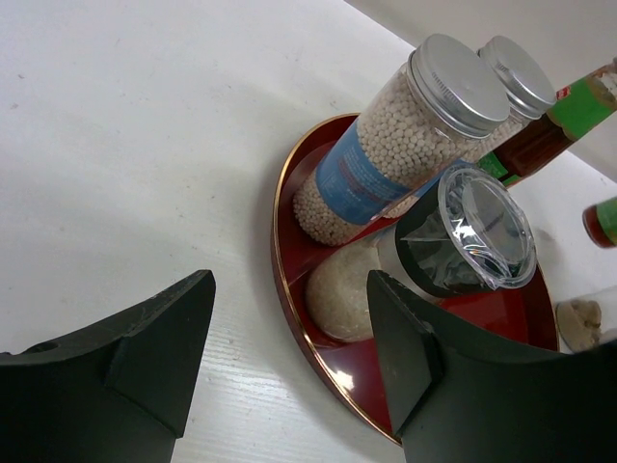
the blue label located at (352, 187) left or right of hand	right
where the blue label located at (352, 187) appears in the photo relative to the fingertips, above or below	above
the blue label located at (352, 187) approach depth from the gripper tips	89 mm
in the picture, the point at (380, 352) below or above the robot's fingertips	below
